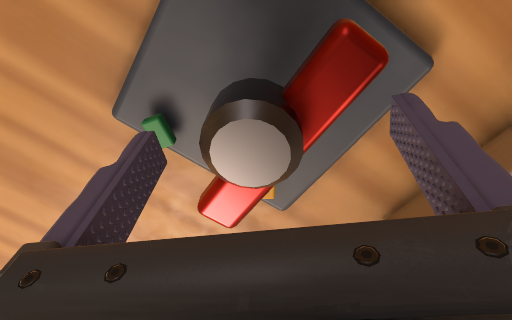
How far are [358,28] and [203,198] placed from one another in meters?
0.117

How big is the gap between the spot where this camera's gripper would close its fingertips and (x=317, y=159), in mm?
79

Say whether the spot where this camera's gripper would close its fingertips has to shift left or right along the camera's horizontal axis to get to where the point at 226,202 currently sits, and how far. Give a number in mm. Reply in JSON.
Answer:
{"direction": "left", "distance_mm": 23}

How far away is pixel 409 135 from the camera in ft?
0.389

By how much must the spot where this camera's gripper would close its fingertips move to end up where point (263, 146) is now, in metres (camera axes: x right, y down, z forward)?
(-0.003, 0.008, -0.016)

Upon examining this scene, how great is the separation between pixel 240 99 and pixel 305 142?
0.040 m

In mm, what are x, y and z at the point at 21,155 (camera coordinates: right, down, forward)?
(-190, -4, 255)

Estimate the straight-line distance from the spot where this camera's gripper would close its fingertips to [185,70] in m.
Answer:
0.075

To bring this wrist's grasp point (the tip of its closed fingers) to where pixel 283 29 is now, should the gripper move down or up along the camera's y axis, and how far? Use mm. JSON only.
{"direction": "up", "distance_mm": 59}

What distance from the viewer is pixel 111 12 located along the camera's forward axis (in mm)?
189

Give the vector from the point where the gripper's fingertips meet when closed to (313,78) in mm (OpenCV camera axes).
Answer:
(18, -21, -18)

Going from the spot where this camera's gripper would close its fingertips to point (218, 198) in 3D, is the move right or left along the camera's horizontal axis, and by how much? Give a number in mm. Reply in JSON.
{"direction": "left", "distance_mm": 27}

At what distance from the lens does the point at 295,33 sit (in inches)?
6.89

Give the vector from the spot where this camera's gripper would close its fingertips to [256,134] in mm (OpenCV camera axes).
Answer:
(-6, 3, -20)

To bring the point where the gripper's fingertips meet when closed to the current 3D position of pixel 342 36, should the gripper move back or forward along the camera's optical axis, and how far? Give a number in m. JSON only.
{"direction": "back", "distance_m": 0.028}

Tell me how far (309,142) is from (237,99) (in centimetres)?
4.2

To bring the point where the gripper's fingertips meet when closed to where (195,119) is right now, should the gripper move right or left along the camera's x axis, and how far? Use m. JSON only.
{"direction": "left", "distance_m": 0.047}

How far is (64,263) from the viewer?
0.071m

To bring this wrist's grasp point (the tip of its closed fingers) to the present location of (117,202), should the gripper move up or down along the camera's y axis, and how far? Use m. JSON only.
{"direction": "down", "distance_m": 0.030}

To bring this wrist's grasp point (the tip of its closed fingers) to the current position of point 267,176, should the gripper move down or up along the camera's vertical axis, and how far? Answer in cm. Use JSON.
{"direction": "down", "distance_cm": 2.1}
